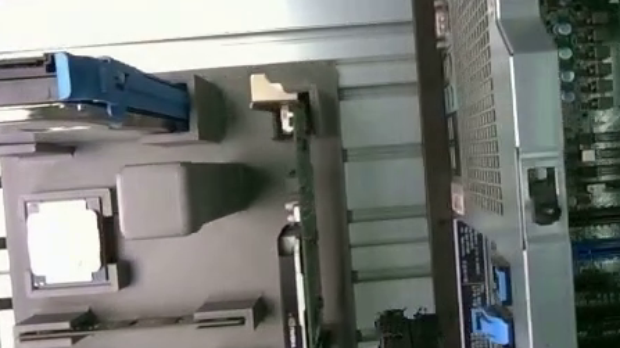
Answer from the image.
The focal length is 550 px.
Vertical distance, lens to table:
352 mm
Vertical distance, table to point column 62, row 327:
31 mm
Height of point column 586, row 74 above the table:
17 mm
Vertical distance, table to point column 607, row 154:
18 mm
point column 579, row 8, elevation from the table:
18 mm
